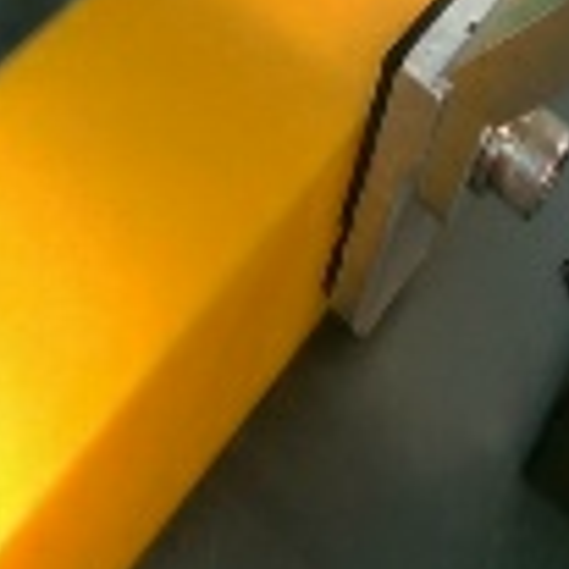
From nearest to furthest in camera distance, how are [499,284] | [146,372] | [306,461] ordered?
[146,372] < [306,461] < [499,284]

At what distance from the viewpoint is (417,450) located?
0.133 m

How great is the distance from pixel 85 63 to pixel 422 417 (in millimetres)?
65

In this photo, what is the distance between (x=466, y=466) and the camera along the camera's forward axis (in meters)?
0.133

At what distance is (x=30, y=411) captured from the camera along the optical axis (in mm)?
84

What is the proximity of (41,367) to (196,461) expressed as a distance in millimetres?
36

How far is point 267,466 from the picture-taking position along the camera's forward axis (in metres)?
0.128

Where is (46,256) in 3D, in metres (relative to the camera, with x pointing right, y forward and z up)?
(-0.026, 0.092, 0.002)

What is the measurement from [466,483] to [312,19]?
0.055m

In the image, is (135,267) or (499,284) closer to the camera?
(135,267)

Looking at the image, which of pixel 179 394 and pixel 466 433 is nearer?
pixel 179 394

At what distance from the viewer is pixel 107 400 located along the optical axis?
0.086 m

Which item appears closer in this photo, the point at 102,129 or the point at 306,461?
the point at 102,129

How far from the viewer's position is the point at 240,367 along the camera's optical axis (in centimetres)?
11.4

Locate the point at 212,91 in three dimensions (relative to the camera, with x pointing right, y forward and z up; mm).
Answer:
(-9, 107, 18)

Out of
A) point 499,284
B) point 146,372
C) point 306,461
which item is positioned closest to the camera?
point 146,372

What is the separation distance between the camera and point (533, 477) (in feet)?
0.434

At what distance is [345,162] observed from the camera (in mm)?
111

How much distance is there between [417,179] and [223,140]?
0.024 metres

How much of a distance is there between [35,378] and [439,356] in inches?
2.91

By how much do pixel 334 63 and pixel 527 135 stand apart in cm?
2.4

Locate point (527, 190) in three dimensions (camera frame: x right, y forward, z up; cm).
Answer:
(2.8, 11.1, 0.9)

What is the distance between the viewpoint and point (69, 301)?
0.090 metres
